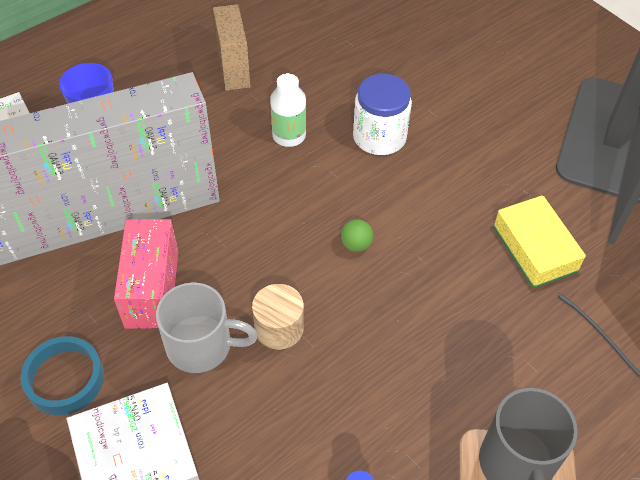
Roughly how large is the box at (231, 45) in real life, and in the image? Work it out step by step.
Actual size ~ 12.1 cm
Opposite edges: (227, 6), (237, 88)
Apparent size = sqrt((237 - 227)**2 + (88 - 6)**2) = 83 px
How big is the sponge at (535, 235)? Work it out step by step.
Actual size ~ 11.4 cm
Opposite edges: (515, 204), (562, 277)
Apparent size = sqrt((562 - 515)**2 + (277 - 204)**2) = 87 px
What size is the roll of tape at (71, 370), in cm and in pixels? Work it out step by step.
Actual size ~ 8.9 cm
Opposite edges: (26, 393), (98, 358)
Apparent size = sqrt((98 - 26)**2 + (393 - 358)**2) = 80 px
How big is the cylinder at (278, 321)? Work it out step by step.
Actual size ~ 7.8 cm
Opposite edges: (278, 284), (278, 348)
Apparent size = 348 - 284 = 64 px
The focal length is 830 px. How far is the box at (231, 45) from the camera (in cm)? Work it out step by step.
Depth = focal length * actual size / apparent size = 830 * 12.1 / 83 = 121.0 cm
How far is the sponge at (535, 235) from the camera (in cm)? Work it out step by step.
Depth = focal length * actual size / apparent size = 830 * 11.4 / 87 = 108.8 cm
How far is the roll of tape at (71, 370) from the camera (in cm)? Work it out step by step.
Depth = focal length * actual size / apparent size = 830 * 8.9 / 80 = 92.3 cm
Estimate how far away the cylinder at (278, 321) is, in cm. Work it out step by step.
Depth = focal length * actual size / apparent size = 830 * 7.8 / 64 = 101.2 cm
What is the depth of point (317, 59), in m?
1.32
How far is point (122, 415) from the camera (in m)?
0.94
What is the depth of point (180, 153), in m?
1.05
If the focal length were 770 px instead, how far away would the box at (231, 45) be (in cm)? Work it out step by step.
Depth = focal length * actual size / apparent size = 770 * 12.1 / 83 = 112.3 cm
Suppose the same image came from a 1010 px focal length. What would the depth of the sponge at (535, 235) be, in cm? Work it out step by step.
Depth = focal length * actual size / apparent size = 1010 * 11.4 / 87 = 132.3 cm
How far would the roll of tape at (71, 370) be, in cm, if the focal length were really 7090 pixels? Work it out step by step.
Depth = focal length * actual size / apparent size = 7090 * 8.9 / 80 = 788.8 cm
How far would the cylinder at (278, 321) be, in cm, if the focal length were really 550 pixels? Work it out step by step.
Depth = focal length * actual size / apparent size = 550 * 7.8 / 64 = 67.0 cm
